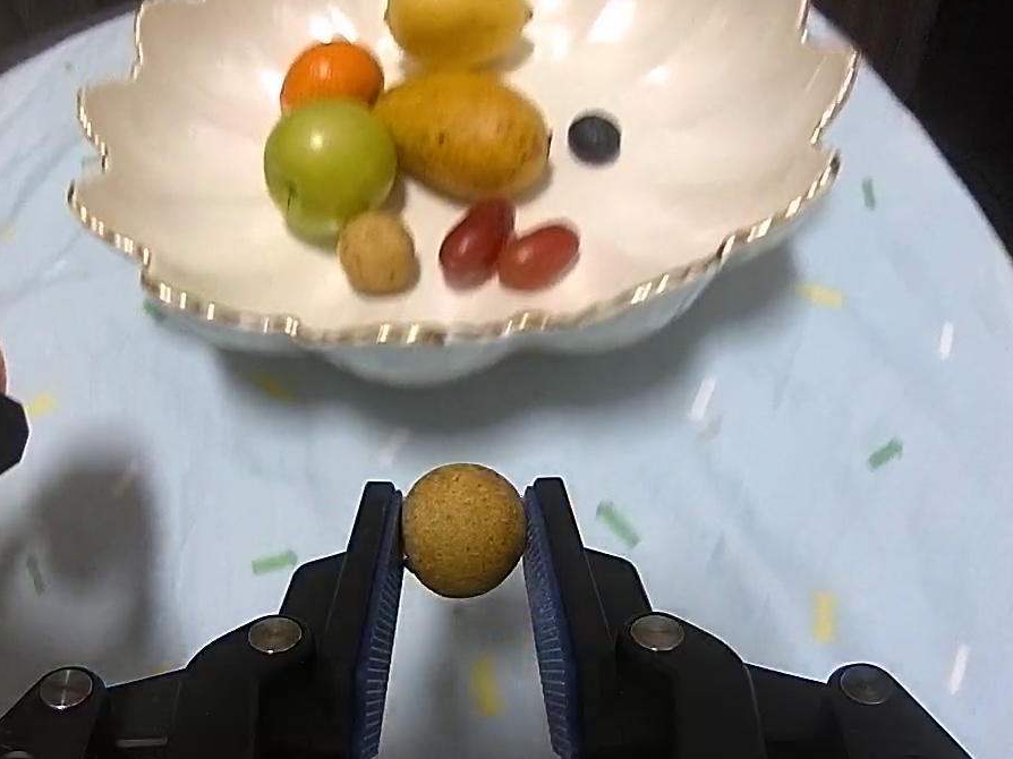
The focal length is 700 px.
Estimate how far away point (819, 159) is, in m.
0.178
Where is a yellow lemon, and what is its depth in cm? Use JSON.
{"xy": [454, 9], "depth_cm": 27.1}
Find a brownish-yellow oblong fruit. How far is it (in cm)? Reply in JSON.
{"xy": [469, 136], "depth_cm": 23.7}
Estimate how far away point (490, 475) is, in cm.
11.7
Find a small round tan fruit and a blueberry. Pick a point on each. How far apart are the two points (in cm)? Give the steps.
Small round tan fruit: at (464, 530), depth ≈ 10.9 cm
Blueberry: at (594, 136), depth ≈ 26.2 cm
Offset across the image ≈ 11.7 cm
Depth offset = 26.2 − 10.9 = 15.3 cm
Total distance = √(offset across the image² + depth offset²) = √(11.7² + 15.3²) = 19.3 cm
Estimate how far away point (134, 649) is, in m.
0.182
